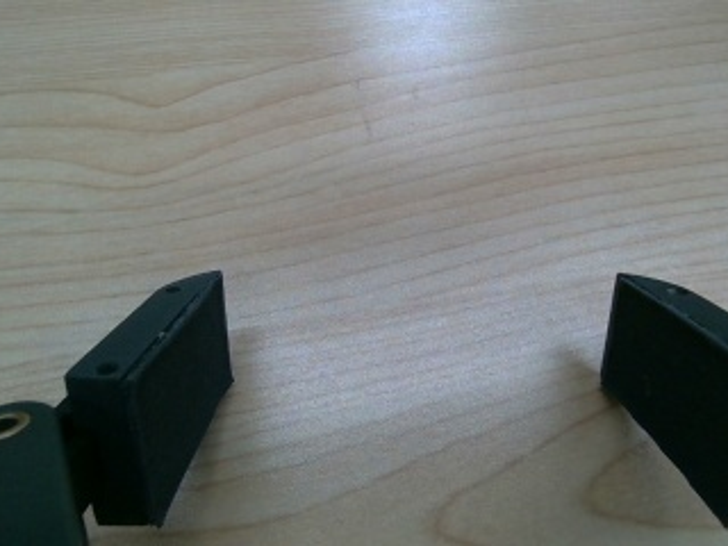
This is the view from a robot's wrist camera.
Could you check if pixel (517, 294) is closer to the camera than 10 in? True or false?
true
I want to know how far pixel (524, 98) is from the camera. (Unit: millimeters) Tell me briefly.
Along the camera's viewing axis, pixel (524, 98) is 141 mm out.
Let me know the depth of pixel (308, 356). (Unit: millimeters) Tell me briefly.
The estimated depth of pixel (308, 356) from the camera is 105 mm.
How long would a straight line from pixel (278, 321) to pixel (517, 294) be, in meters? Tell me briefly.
Measured in 3D, the distance from pixel (278, 321) to pixel (517, 294) is 0.054 m.
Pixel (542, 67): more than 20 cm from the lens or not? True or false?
false
